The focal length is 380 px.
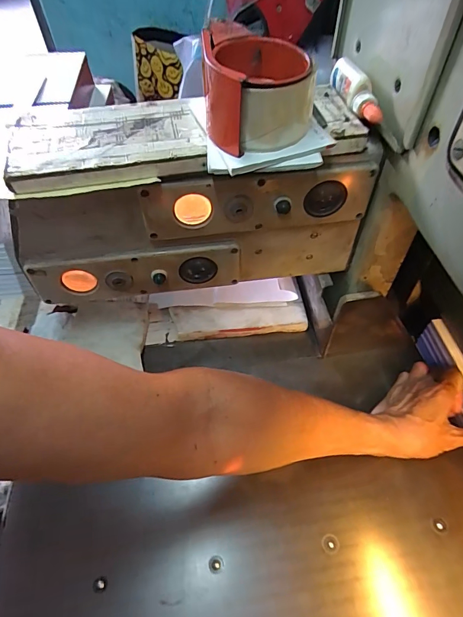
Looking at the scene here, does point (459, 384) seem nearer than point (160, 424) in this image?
No

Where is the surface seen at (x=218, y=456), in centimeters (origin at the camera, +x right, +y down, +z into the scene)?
(-1.0, 11.2, 29.0)

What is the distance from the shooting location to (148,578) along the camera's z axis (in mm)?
382

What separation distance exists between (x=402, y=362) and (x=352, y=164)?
10.94 inches

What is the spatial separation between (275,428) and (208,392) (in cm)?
7.2

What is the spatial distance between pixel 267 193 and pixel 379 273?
0.189 metres

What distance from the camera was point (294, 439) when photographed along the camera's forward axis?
1.104 feet

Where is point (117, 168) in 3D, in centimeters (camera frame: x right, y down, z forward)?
(-9.6, -11.8, 32.3)

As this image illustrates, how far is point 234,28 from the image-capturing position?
0.335 m

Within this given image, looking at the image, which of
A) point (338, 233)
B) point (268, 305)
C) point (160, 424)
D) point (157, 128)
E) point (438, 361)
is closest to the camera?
point (160, 424)

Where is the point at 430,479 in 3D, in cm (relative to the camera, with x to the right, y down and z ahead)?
(22.7, 19.5, 43.6)

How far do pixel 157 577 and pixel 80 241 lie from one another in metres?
0.350

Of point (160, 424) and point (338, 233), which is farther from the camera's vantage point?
point (338, 233)

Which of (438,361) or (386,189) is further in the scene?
(438,361)

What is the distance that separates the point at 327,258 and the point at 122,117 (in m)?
0.278

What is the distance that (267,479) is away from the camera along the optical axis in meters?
0.437

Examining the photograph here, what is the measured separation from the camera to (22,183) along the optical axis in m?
0.317

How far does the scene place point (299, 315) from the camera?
1.831 feet

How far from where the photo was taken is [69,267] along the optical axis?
1.369 feet

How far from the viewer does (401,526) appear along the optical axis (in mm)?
409

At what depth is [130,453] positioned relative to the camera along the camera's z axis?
0.744ft

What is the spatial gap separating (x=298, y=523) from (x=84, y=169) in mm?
408

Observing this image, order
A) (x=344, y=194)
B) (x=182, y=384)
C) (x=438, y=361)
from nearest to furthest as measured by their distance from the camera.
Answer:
(x=182, y=384) → (x=344, y=194) → (x=438, y=361)
